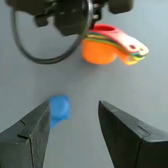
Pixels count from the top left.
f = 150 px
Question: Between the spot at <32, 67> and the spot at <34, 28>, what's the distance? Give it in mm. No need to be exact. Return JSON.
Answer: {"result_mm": 118}

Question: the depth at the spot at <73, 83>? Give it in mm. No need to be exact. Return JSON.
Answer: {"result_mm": 358}

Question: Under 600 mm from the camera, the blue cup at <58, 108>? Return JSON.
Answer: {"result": true}

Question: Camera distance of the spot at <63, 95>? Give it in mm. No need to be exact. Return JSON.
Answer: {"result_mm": 342}

